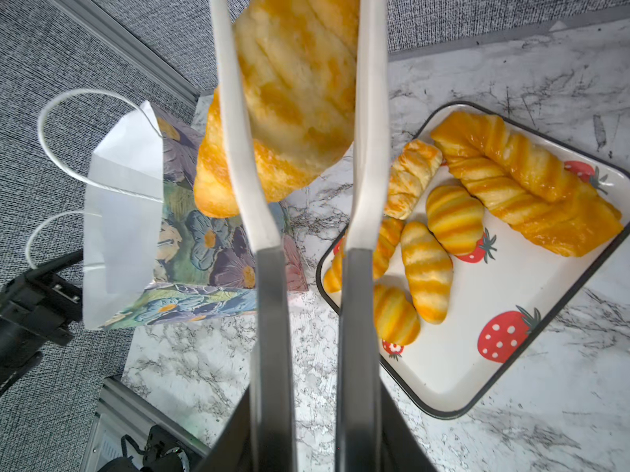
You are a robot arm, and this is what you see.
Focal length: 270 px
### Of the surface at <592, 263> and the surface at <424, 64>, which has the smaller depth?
The surface at <592, 263> is nearer the lens.

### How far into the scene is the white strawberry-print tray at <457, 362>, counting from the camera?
Depth: 341 mm.

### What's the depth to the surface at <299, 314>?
462 mm, roughly.

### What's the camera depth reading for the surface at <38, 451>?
About 581 mm from the camera.

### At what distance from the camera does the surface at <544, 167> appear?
About 311 mm from the camera.

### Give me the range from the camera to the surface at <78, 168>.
Looks like 588 mm.

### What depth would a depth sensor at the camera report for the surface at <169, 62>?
Roughly 675 mm.

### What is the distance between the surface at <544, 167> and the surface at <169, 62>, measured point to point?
Estimated: 824 mm.

